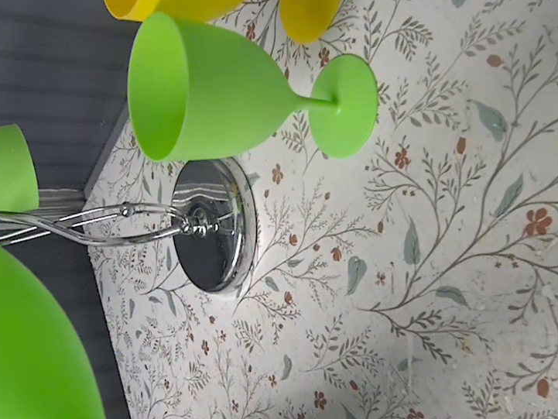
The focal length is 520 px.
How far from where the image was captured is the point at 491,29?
339 millimetres

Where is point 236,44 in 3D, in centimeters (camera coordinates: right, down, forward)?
(-2.7, -9.2, 33.2)

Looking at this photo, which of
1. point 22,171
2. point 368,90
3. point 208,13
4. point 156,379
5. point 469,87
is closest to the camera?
point 469,87

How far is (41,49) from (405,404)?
57.4 cm

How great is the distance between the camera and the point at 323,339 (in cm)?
45.9

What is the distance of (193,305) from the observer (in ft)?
2.089

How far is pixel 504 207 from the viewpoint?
332mm

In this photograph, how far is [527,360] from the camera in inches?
12.64

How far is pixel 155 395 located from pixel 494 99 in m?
0.598

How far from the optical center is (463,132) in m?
0.354

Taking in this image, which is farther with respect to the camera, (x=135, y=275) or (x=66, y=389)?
(x=135, y=275)

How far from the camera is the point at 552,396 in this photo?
30.9cm

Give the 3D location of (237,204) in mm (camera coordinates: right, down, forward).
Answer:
(-43, -2, 527)

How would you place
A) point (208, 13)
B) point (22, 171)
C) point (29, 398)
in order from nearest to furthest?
point (29, 398), point (208, 13), point (22, 171)

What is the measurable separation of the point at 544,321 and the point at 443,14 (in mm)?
197

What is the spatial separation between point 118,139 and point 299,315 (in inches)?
17.02

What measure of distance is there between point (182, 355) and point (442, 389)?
1.281 ft

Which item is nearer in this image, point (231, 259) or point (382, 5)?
point (382, 5)

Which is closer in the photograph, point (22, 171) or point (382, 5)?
point (382, 5)

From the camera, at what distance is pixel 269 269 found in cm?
51.6

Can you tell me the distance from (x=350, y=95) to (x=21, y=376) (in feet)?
1.144

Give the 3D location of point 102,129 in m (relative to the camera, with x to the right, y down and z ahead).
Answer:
(-0.283, -0.114, 0.841)

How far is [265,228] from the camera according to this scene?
51.9cm
